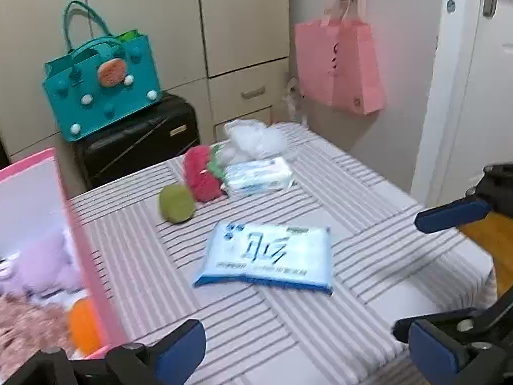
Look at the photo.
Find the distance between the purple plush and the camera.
0.311 m.
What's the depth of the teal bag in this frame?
0.762 m.
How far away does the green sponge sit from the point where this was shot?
0.394 m.
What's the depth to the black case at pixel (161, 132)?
0.928 m.
